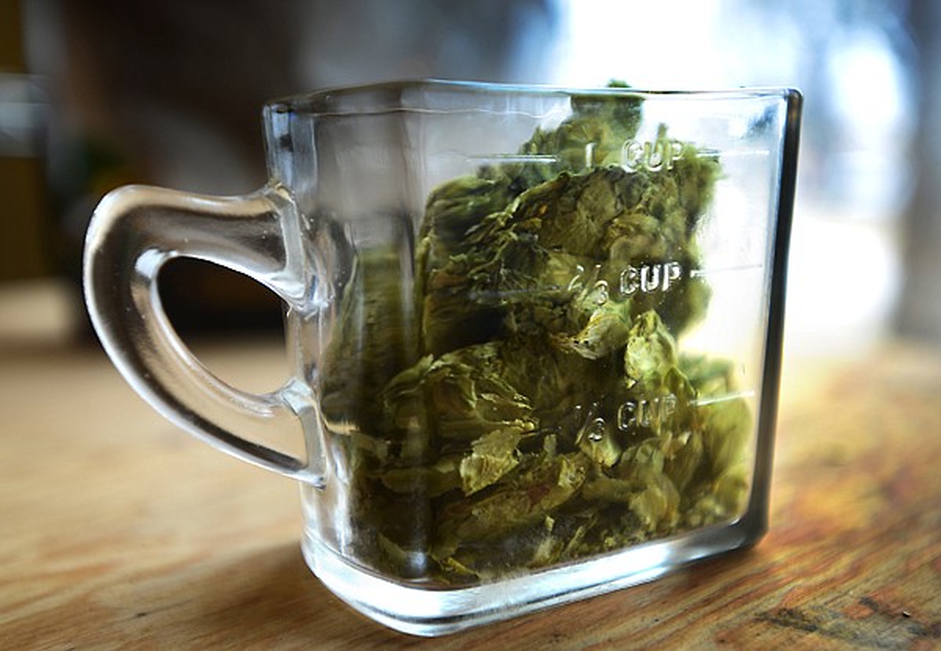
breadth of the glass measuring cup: 4 inches
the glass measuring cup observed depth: 8 inches
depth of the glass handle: 8 inches
